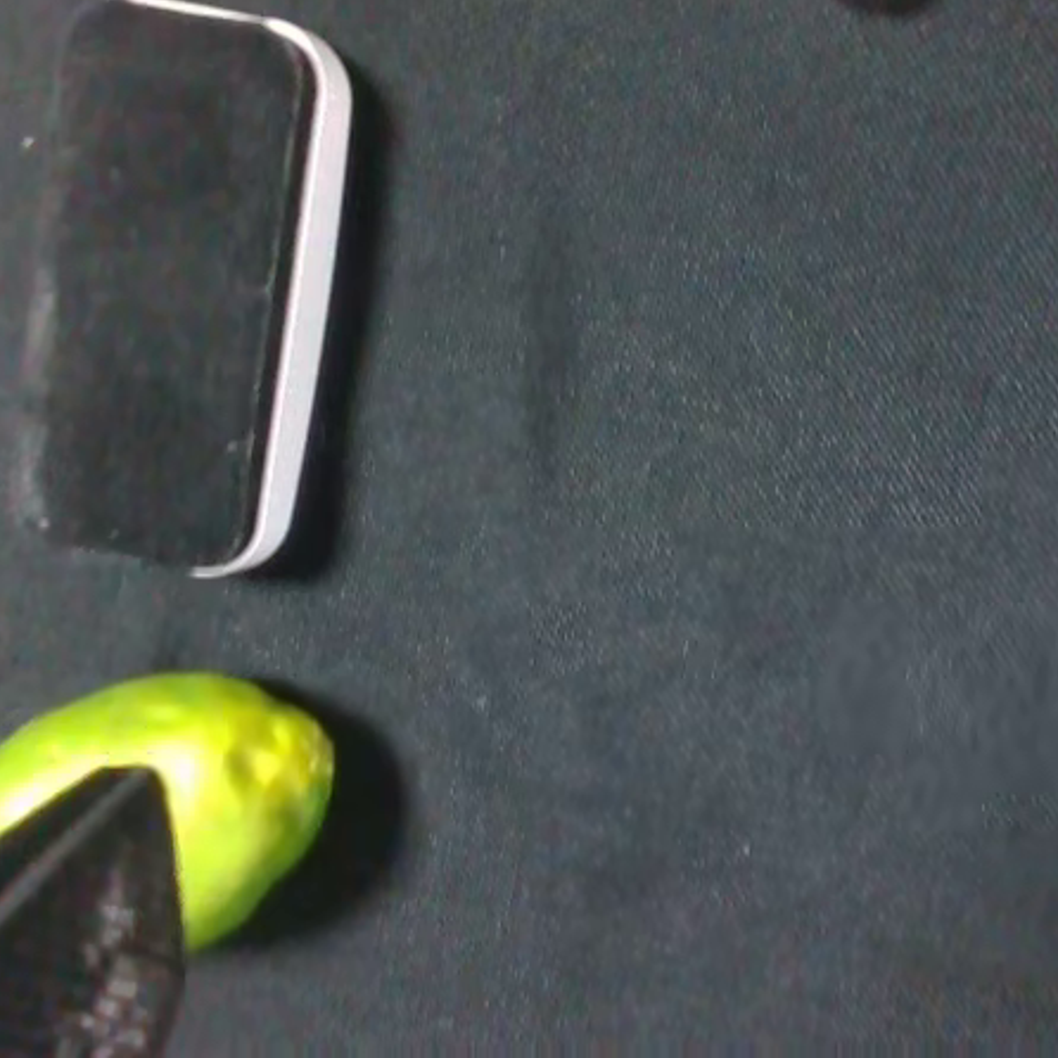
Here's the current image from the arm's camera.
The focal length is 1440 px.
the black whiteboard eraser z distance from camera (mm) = 326
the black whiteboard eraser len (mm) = 124
